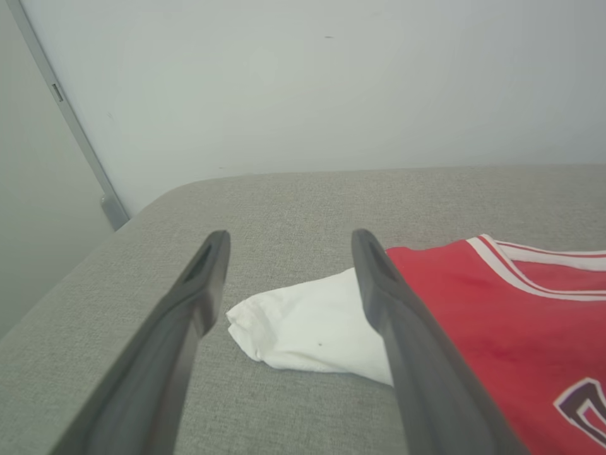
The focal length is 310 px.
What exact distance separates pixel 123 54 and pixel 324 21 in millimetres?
415

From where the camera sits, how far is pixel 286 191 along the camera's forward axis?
16.16 inches

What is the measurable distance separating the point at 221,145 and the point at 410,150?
400mm

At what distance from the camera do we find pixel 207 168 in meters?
0.722

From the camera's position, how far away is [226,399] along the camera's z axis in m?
0.194

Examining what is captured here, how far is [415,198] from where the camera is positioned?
34.0 cm

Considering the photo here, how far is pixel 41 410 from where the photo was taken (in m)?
0.211

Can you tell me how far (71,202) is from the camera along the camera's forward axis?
72.1cm

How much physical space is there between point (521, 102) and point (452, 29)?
170mm

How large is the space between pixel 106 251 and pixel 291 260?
248mm

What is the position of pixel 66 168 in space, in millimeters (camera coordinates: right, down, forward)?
(-558, -139, 705)

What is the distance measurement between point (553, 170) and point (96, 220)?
94.6cm

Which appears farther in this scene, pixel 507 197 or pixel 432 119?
pixel 432 119

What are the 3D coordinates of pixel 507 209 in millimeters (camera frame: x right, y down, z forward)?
(200, -18, 297)

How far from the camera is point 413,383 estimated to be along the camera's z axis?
0.062 meters

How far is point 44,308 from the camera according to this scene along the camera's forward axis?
0.310 meters

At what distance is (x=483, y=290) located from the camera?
21.5 cm

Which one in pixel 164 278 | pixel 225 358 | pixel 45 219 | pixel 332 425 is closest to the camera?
pixel 332 425

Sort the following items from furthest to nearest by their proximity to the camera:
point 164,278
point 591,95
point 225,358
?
point 591,95 → point 164,278 → point 225,358

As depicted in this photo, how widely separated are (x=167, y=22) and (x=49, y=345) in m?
0.563

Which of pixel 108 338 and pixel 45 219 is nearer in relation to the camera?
pixel 108 338

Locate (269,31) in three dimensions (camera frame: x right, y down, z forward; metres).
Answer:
(-0.059, -0.342, 0.520)

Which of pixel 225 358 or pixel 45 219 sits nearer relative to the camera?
pixel 225 358
